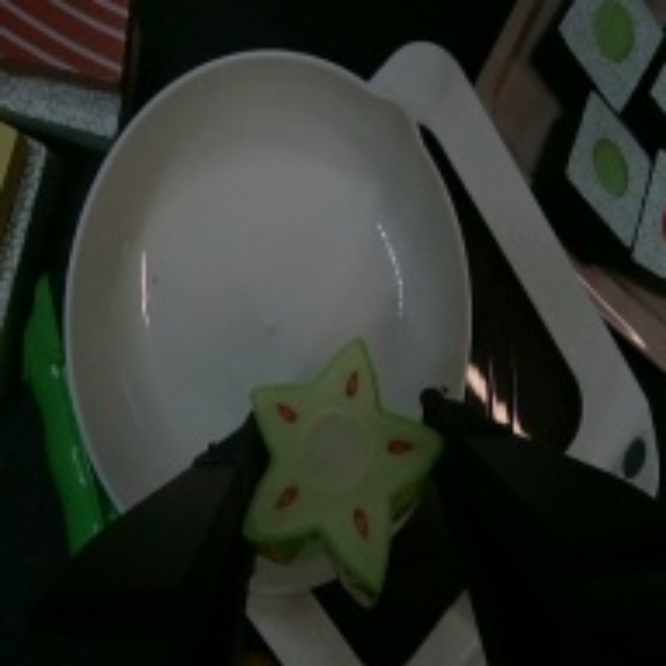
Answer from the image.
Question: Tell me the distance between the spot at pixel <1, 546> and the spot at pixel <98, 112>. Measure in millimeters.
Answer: 119 mm.

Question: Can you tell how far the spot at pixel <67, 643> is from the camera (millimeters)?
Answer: 69 mm.

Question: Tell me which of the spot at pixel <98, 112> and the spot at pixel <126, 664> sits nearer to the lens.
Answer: The spot at pixel <126, 664>.

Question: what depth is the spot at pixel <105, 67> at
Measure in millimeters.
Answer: 173 mm.

